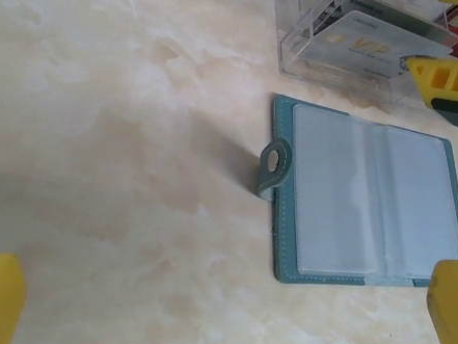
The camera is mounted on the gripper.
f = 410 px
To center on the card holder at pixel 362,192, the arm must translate right.
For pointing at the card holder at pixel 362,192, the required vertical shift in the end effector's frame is down.
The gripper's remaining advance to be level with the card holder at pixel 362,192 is 13.0 centimeters.
